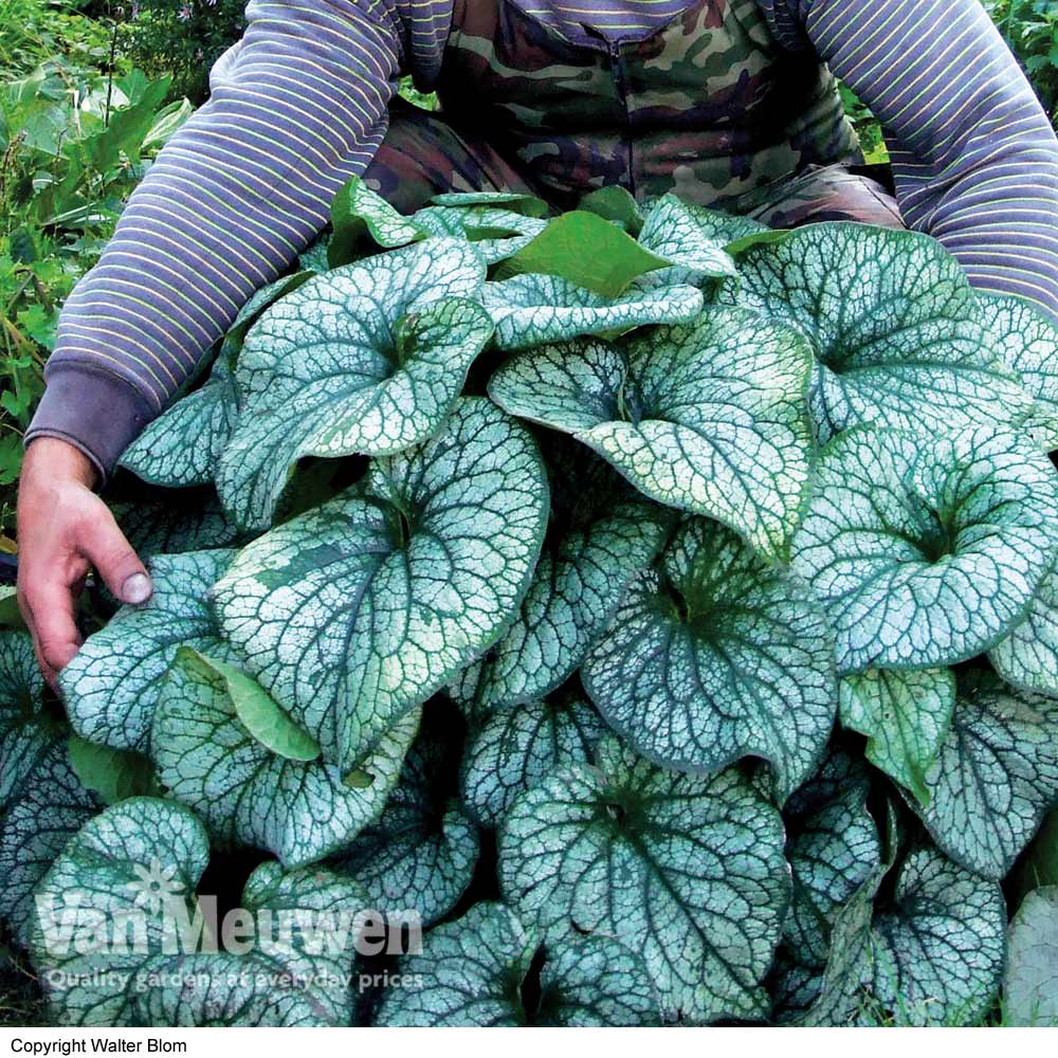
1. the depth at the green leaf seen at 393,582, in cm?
134.6 cm, roughly.
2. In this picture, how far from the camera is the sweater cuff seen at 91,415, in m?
I'd estimate 1.524 m.
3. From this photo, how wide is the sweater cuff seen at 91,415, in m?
I'd put it at 0.090 m.
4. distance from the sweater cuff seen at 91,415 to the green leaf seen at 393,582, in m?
Around 0.337 m, point to point.
